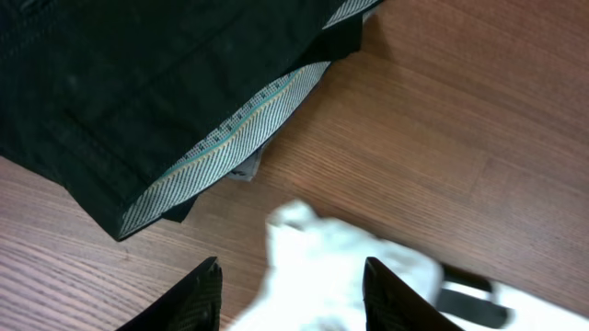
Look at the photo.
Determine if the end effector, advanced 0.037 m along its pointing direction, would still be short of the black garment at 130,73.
Yes.
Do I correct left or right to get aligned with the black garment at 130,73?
Left.
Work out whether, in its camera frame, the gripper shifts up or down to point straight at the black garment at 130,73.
Up.
